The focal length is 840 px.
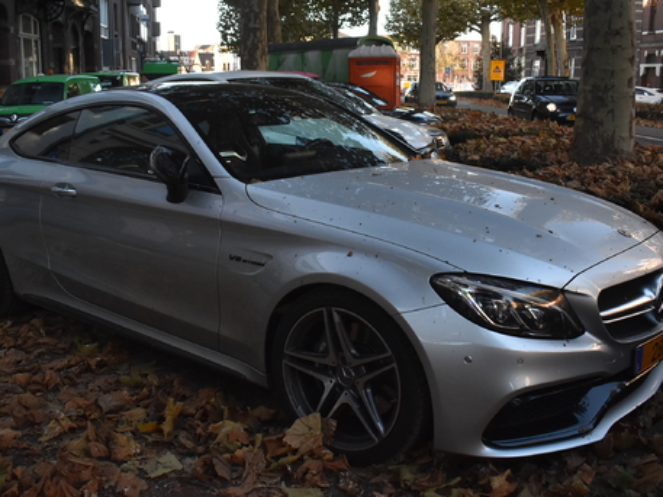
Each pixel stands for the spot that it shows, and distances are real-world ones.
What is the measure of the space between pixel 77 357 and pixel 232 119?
1612 mm

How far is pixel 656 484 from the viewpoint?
2.98 meters

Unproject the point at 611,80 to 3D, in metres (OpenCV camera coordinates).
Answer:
(2.97, -1.79, 8.95)

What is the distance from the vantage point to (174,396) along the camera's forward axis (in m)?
4.06

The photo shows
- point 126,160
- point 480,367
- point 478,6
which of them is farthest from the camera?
point 478,6

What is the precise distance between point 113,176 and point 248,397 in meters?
1.32

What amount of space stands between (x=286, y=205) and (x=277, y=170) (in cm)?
46

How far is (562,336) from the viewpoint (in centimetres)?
294

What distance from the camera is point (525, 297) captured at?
2.93m

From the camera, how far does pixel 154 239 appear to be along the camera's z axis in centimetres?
392

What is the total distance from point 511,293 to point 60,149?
2910 mm

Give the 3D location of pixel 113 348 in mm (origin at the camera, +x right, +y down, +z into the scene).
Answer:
(-1240, 571, 4746)

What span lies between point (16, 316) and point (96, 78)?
16.3m

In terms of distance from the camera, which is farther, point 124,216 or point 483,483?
point 124,216

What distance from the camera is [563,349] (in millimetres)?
2916

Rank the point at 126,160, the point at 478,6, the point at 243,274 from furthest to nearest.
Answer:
the point at 478,6 > the point at 126,160 > the point at 243,274

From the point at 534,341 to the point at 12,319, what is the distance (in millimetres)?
3579

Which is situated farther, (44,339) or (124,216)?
(44,339)

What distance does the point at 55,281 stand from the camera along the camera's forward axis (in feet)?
15.0

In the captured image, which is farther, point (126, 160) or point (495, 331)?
point (126, 160)

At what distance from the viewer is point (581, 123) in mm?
9256

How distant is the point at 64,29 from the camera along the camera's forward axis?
3611 centimetres

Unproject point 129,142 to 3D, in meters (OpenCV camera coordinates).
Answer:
(-1.05, -0.55, 4.31)
